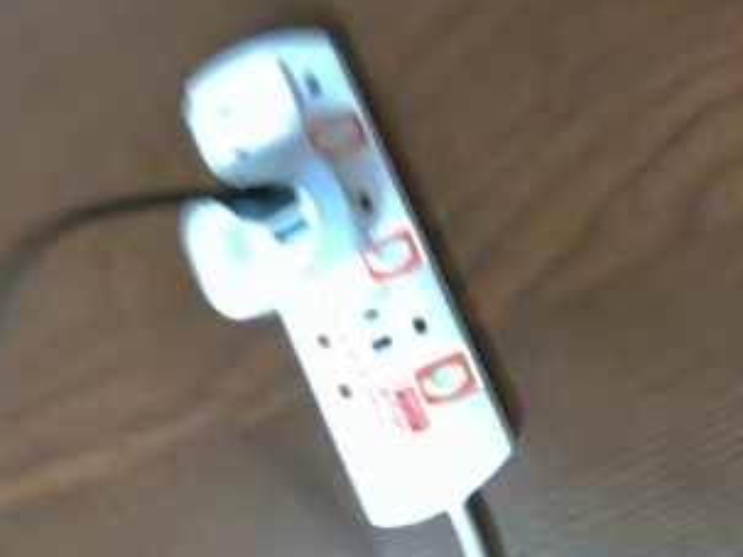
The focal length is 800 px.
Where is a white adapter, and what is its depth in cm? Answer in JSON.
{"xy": [332, 266], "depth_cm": 30.4}
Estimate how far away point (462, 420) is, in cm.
32.1
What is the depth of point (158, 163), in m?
0.379
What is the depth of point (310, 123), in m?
0.328
